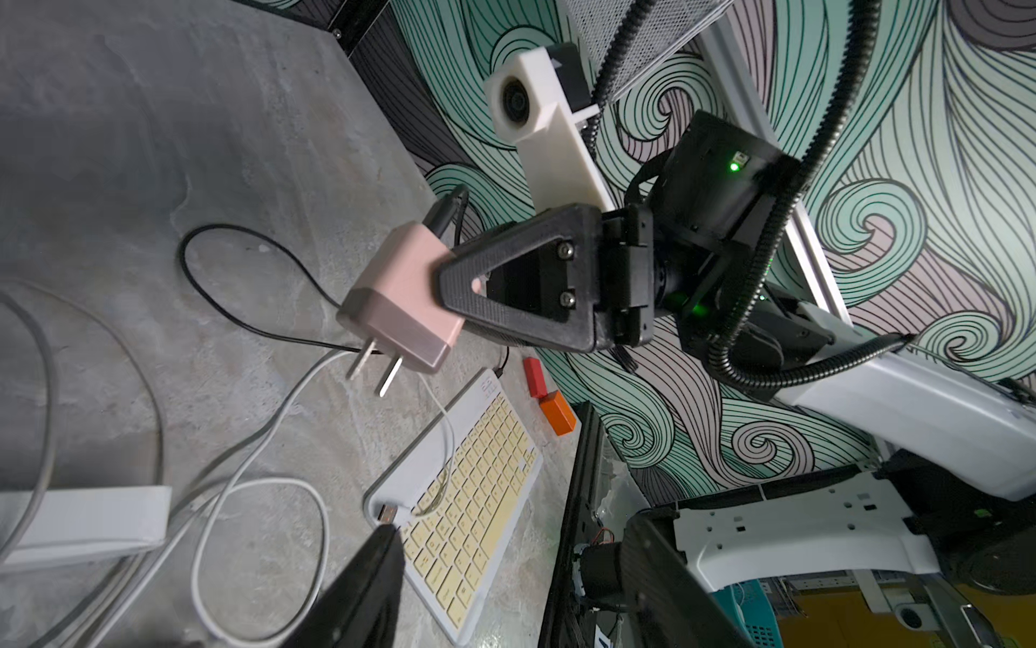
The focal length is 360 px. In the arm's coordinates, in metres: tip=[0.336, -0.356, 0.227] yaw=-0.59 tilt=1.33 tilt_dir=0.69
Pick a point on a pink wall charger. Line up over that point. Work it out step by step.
Pink wall charger: at (400, 302)
Spot straight below the gripper: (216, 610)
Offset right in the image ~ -0.034 m (as if seen from straight overhead; perspective puts the point's pixel right of the landing spot)
Offset up in the image ~ 0.074 m
Image right, in the arm's axes = (cos(yaw), sin(yaw)) = (cos(-0.59), sin(-0.59)) = (0.831, -0.556)
Image up, in the arm's axes = (-sin(yaw), cos(yaw)) = (0.556, 0.831)
Move = offset right * image right + offset up * image up = -0.034 * (0.831, -0.556) + 0.074 * (0.556, 0.831) = (0.013, 0.080) m
Goal = tip + move = (0.336, -0.356) + (0.013, 0.080) = (0.349, -0.276) m
Distance to move = sqrt(0.013**2 + 0.080**2) = 0.081 m
Already lined up (within 0.02 m)? 0.081 >= 0.02, so no
